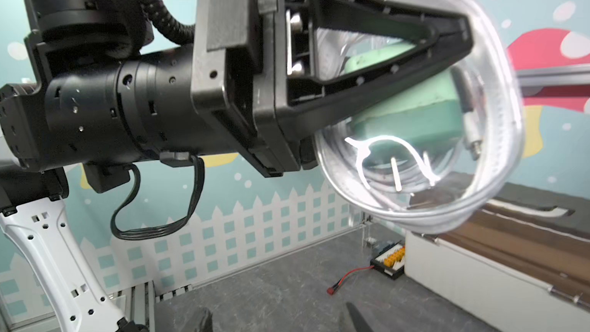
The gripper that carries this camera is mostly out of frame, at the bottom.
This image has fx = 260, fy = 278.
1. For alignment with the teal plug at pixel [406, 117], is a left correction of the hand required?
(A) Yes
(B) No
B
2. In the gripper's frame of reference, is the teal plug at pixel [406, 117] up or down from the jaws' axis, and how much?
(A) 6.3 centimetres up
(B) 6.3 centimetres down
A
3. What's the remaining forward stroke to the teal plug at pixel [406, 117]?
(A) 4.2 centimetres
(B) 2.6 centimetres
A
